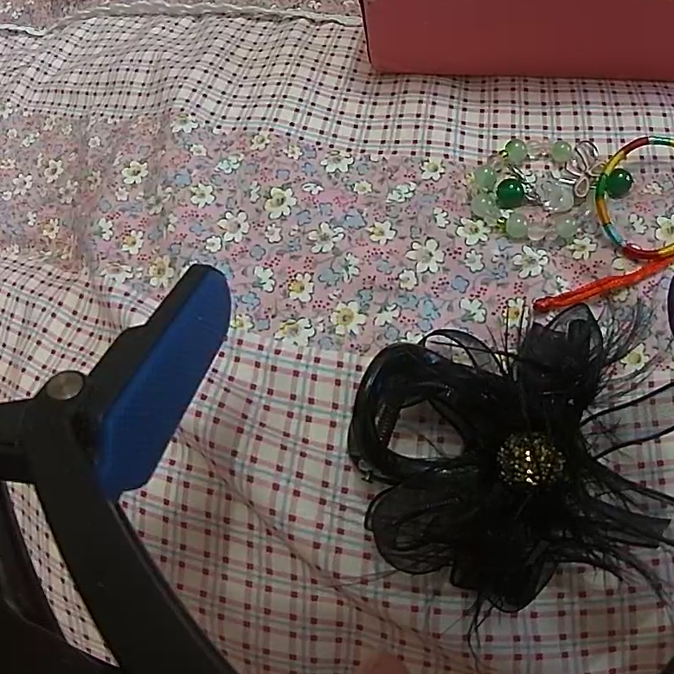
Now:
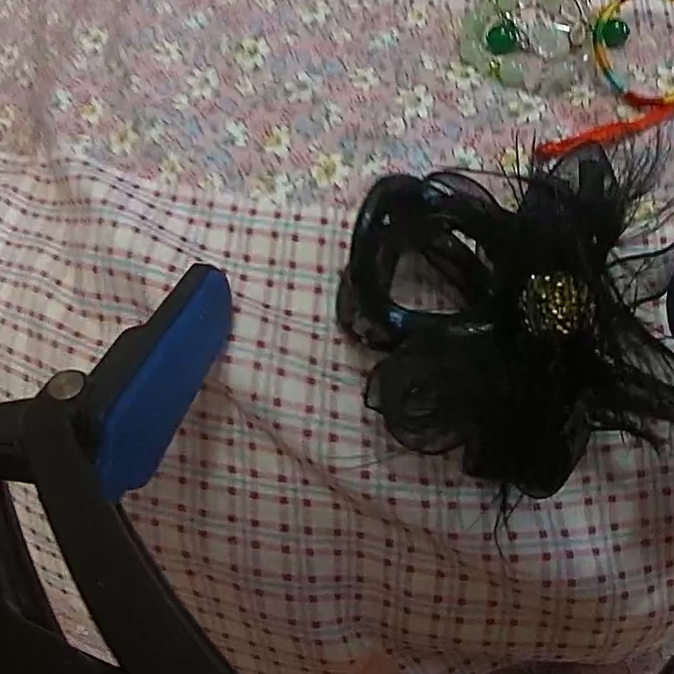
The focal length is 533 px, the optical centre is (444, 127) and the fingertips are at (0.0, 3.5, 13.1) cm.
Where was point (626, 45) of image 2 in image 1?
[630, 194]
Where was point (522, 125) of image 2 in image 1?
[524, 278]
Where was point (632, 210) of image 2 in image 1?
[608, 374]
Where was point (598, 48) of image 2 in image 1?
[600, 202]
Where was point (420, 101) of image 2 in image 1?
[432, 256]
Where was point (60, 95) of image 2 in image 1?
[102, 224]
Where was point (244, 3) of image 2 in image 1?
[272, 151]
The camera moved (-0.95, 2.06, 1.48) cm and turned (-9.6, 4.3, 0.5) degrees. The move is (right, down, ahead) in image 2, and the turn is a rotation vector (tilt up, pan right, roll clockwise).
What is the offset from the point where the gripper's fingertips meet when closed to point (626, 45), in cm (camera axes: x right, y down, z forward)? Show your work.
Same point in image 1: (630, 194)
Lens distortion: too large to triangulate
Depth by eye ≈ 17.7 cm
Right of the camera ≈ 6.4 cm
Down from the camera ≈ -2.9 cm
Offset = (right, down, depth) − fingertips = (6.4, -2.9, 17.7) − (0.0, 3.5, 13.1) = (6.4, -6.4, 4.6) cm
Would closing now pinch that exact spot? no
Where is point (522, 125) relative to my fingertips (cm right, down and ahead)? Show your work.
Same point in image 1: (524, 278)
Lens distortion: too large to triangulate
Depth by eye ≈ 15.4 cm
Right of the camera = (x − centre x) × depth ÷ focal length = (522 − 444) × 15.4 ÷ 533 = 2.3 cm
Down from the camera = (y − centre y) × depth ÷ focal length = (125 − 127) × 15.4 ÷ 533 = -0.1 cm
Offset = (right, down, depth) − fingertips = (2.3, -0.1, 15.4) − (0.0, 3.5, 13.1) = (2.3, -3.6, 2.3) cm
Would closing now pinch that exact spot? no
